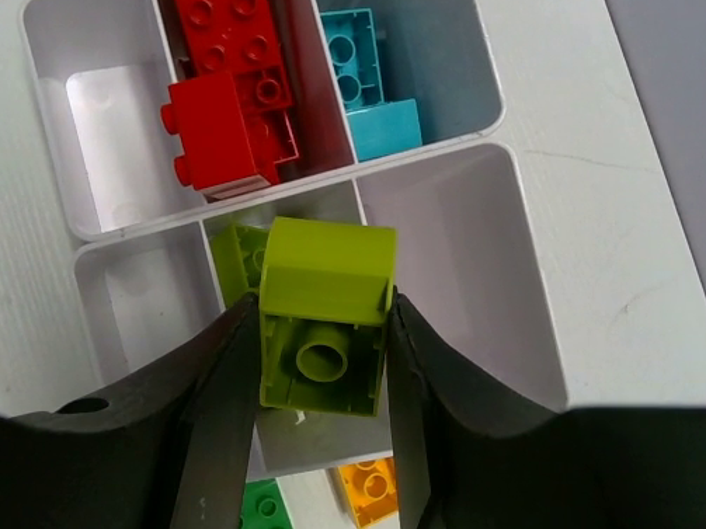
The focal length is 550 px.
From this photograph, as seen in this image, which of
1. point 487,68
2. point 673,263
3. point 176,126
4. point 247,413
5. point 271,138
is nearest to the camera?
point 247,413

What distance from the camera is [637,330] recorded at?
35.6cm

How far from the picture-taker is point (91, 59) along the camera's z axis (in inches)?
9.93

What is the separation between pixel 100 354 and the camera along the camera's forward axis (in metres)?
0.210

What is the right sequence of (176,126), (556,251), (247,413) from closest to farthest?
(247,413), (176,126), (556,251)

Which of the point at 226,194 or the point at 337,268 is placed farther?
the point at 226,194

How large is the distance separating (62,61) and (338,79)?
128 mm

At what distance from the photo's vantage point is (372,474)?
280 millimetres

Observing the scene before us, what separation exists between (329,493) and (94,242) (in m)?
0.180

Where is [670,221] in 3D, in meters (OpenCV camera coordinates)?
(0.213, -0.029, 0.368)

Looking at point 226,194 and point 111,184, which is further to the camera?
point 111,184

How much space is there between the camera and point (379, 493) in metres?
0.281

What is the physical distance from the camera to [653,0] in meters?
0.331

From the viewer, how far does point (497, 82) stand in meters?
0.178

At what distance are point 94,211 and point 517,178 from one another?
195mm

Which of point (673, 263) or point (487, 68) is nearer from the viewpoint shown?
point (487, 68)

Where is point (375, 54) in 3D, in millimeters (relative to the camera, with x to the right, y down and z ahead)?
(10, -91, 233)

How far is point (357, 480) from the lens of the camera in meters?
0.279

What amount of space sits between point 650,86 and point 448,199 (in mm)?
229

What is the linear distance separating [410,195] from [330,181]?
0.227ft

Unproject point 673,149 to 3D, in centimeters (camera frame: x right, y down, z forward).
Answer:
(21.0, -7.6, 35.7)

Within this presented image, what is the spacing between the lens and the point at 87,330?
200 millimetres

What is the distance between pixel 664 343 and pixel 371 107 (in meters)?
0.275
